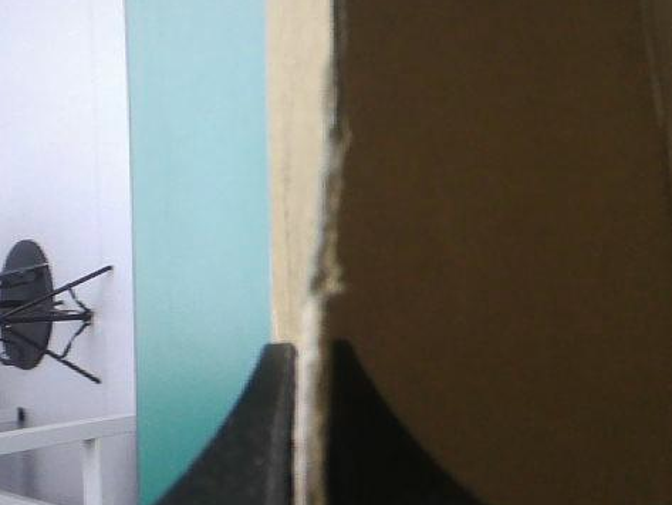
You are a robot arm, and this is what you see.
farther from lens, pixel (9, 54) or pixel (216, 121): pixel (9, 54)
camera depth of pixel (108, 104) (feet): 9.3
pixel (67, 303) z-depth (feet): 10.4
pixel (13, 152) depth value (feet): 11.3
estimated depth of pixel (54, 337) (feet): 10.7
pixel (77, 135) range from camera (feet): 9.9
